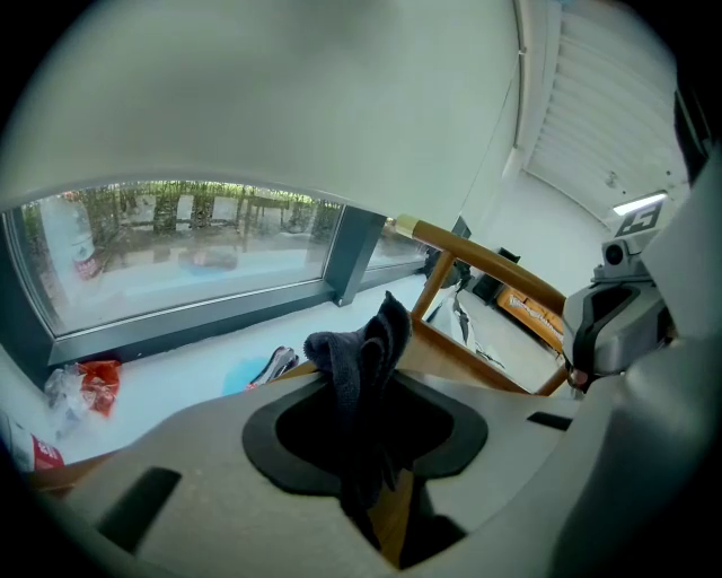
dist the cloth located at 359,365 to the spot at 208,283 = 54.6 cm
the spot at 288,139 observed depth = 18.0 cm
the cloth located at 359,365 range from camera = 9.1 cm
camera proximity the spot at 207,309 vs the spot at 208,283 = The spot at 207,309
distance from camera to the spot at 372,246 = 56.8 cm
